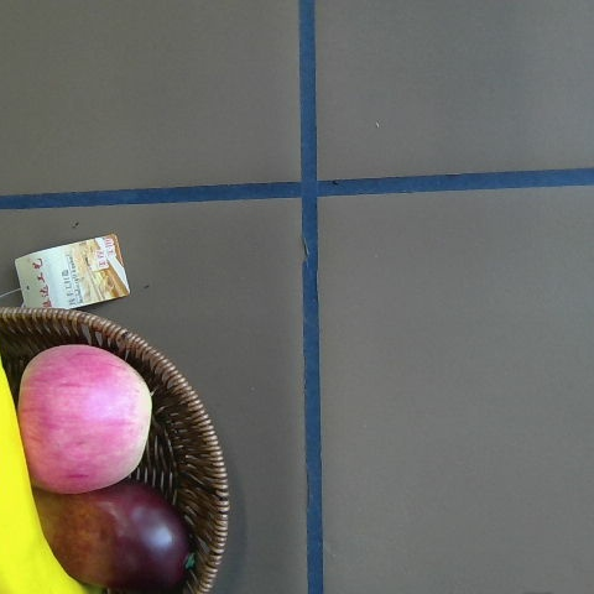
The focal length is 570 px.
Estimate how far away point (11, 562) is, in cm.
27.1
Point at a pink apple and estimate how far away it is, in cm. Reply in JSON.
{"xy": [82, 420], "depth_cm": 29.7}
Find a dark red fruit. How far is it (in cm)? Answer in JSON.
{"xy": [120, 540], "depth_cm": 31.7}
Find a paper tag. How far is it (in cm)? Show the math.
Position in the image: (72, 269)
Endpoints: (20, 288), (122, 264)
Span in pixels = √((122 − 20)² + (288 − 264)²) = 105 px
True span ≈ 7.2 cm
Distance = focal length × true span ÷ span in pixels = 570 × 7.2 ÷ 105 = 39.1 cm
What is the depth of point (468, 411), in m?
0.36
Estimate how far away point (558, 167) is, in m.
0.34
